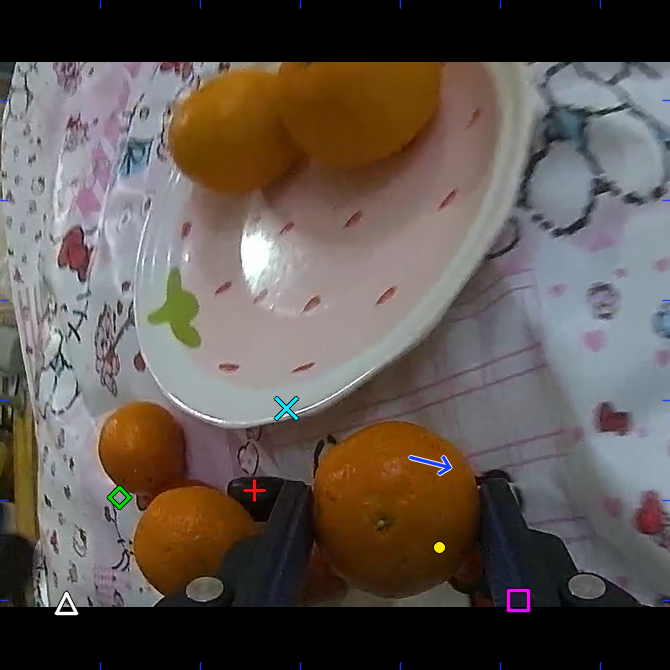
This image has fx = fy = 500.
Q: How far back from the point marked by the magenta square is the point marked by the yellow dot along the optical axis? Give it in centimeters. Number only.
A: 2.8
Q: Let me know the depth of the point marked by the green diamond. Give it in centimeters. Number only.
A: 23.6
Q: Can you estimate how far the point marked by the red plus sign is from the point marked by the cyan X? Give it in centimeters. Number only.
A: 4.0
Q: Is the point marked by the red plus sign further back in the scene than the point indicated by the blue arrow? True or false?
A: True.
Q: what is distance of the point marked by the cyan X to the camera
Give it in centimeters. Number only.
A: 15.3
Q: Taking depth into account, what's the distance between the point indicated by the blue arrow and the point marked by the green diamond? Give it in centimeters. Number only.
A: 19.7
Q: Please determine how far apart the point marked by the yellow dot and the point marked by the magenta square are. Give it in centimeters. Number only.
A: 2.9
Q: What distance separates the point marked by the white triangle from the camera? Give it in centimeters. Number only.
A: 25.2
